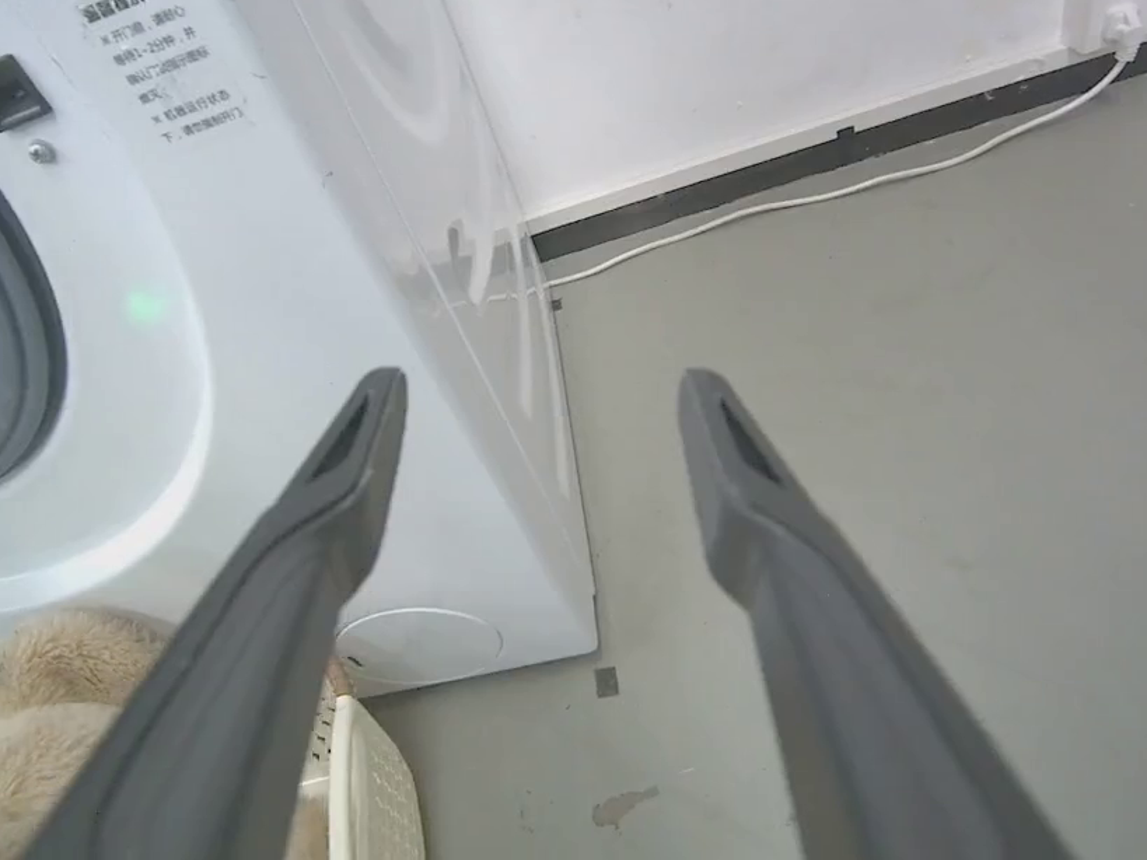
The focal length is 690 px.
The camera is 0.51 meters above the floor.
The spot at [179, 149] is 0.45 meters above the floor.
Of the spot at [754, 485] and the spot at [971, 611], the spot at [971, 611] is lower.
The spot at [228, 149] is 0.44 meters above the floor.
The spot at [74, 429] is 0.33 meters above the floor.
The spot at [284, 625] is 0.46 meters above the floor.
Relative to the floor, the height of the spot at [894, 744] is 0.44 meters.
